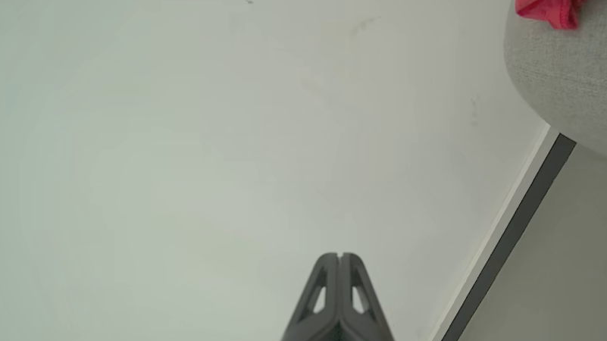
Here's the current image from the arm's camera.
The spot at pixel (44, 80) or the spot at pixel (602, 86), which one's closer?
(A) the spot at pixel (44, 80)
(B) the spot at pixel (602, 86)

(B)

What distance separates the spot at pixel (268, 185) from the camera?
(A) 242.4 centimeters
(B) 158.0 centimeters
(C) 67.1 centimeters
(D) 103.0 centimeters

(C)

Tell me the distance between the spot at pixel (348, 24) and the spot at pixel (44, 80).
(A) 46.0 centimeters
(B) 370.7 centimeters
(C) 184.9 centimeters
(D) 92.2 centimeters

(A)

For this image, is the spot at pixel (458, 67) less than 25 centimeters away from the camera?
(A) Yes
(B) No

(B)

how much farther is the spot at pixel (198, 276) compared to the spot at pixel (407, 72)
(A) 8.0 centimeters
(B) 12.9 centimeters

(B)

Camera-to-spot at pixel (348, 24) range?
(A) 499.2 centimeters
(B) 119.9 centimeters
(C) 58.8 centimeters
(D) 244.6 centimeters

(C)

